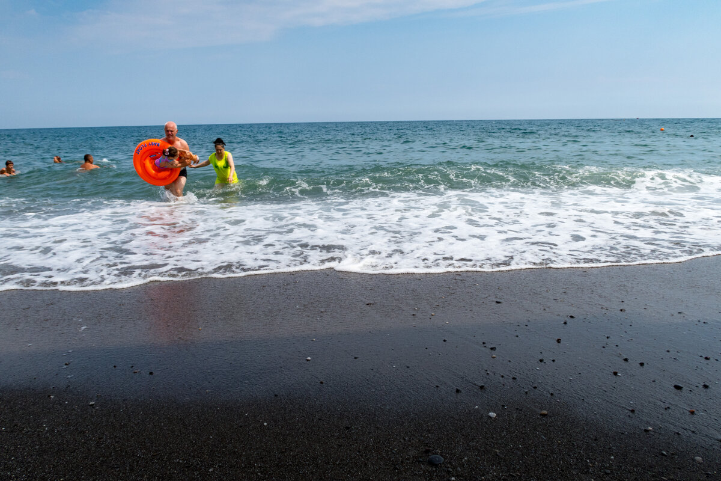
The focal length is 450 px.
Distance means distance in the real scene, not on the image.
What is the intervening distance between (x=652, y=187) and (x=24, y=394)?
35.7 feet

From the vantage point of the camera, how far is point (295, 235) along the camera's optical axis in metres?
5.85

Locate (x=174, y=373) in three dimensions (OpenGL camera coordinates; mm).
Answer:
(-1069, -765, -2600)

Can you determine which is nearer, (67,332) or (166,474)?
(166,474)

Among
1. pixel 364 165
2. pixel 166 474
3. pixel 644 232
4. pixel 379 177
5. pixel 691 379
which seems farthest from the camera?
pixel 364 165

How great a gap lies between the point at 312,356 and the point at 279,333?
16.8 inches

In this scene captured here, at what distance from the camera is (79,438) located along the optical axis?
6.77 ft

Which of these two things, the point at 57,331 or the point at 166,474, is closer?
the point at 166,474

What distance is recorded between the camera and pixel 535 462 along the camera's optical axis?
1.87 m

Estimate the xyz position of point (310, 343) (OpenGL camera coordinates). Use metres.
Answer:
(-0.32, -0.67, -2.94)

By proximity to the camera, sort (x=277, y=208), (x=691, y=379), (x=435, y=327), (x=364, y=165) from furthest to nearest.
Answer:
1. (x=364, y=165)
2. (x=277, y=208)
3. (x=435, y=327)
4. (x=691, y=379)

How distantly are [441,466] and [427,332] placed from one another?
1256mm

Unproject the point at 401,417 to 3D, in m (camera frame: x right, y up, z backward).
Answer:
(0.20, -0.85, -2.17)

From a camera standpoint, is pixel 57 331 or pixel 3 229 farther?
pixel 3 229

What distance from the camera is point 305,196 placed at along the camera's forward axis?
940 cm

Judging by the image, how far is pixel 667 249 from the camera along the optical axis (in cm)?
491

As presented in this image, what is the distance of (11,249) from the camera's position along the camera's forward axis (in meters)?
5.35

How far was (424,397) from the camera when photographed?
2.33 metres

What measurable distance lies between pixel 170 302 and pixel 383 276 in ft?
6.00

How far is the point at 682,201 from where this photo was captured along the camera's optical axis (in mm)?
7766

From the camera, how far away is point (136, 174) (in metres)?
12.8

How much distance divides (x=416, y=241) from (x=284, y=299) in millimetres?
2170

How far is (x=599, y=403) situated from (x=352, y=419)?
1.23m
